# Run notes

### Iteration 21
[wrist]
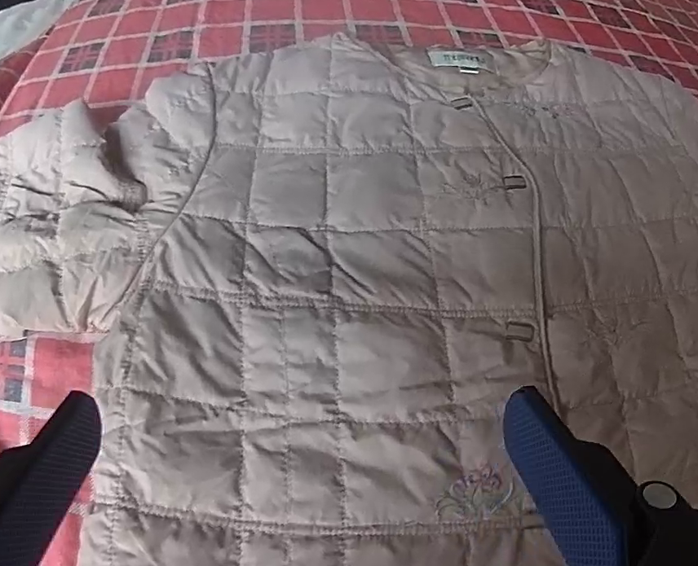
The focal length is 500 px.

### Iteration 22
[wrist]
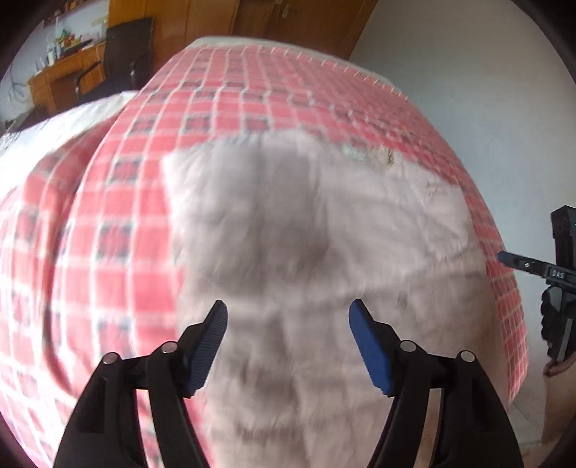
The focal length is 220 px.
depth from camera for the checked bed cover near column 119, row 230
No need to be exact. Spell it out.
one hundred seventy-two millimetres
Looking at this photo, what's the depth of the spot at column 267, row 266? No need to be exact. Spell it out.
one hundred eighty-four millimetres
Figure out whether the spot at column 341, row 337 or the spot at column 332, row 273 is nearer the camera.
the spot at column 341, row 337
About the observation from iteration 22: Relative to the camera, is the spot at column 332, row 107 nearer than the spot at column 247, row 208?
no
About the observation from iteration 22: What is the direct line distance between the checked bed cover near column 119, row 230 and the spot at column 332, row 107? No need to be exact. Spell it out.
four hundred forty-three millimetres
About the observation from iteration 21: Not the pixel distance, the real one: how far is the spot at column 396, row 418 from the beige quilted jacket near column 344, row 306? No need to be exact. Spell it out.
sixty-three millimetres
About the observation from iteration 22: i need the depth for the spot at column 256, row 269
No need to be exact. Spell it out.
one hundred seventy-nine millimetres
